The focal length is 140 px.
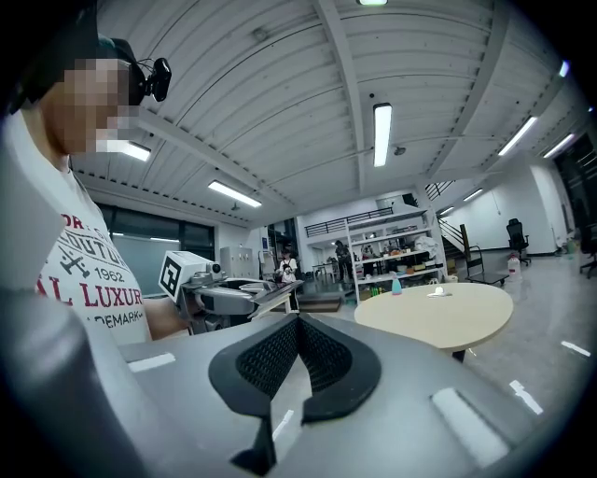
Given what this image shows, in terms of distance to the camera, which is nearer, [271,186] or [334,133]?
[334,133]

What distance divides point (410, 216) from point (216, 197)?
14.350 feet

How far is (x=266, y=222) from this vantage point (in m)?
4.351

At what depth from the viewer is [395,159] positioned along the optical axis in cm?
226.6

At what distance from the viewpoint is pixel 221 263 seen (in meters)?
3.397

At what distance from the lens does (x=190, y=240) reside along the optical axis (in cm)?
318.8

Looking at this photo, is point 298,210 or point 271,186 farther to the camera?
point 298,210

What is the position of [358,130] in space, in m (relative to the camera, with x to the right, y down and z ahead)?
(0.749, -1.388, 1.434)

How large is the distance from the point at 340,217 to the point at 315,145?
356.6cm

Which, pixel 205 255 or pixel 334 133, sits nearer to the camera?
pixel 334 133

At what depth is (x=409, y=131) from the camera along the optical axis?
5.076 feet

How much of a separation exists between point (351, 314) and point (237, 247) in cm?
311.7

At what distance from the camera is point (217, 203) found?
3.141 metres

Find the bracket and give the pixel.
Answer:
[294, 302]

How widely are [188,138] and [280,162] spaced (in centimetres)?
142.2

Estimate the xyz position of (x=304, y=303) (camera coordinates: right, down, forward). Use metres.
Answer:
(0.137, 1.603, 3.378)

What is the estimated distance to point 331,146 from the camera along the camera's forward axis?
1953 mm

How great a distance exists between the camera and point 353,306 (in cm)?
282.2
